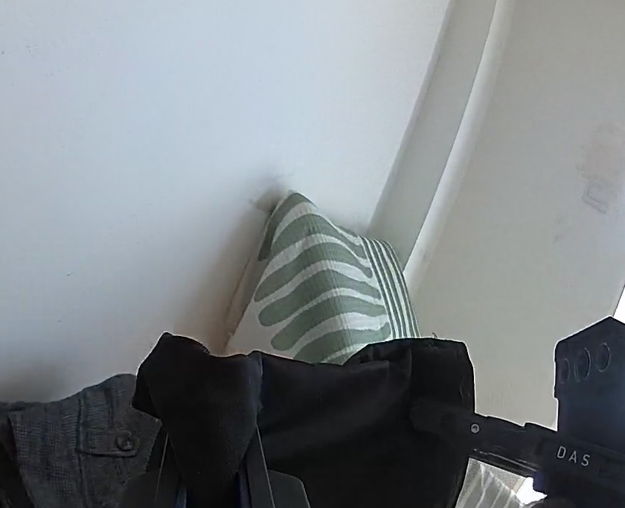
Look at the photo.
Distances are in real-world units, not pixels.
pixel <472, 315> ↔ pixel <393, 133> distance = 0.66 m.
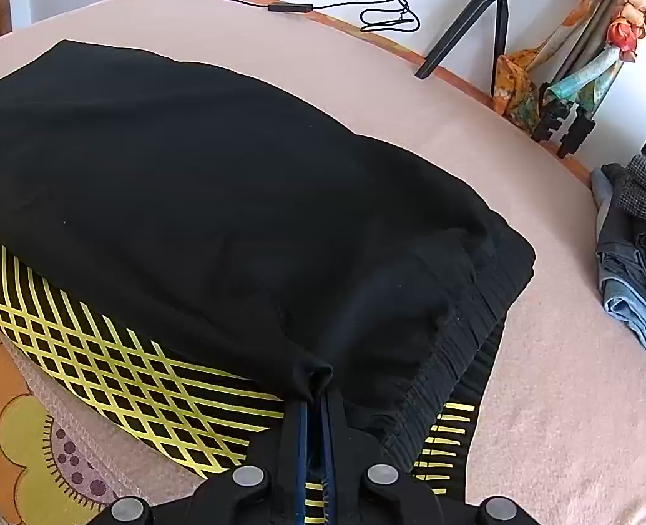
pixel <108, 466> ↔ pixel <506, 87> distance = 0.55 m.
